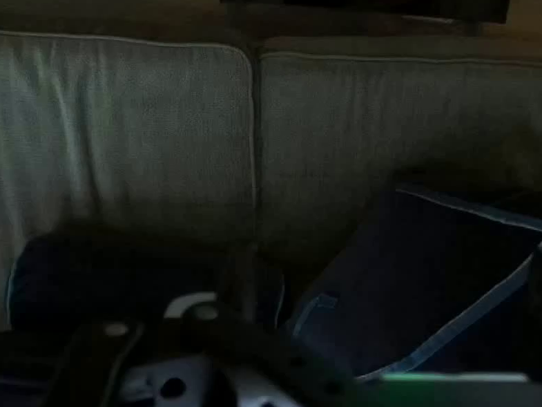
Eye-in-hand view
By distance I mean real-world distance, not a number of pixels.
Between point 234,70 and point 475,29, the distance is 0.657 meters.
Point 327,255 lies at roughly 0.894 meters from the camera.
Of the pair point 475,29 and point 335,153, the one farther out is point 475,29.
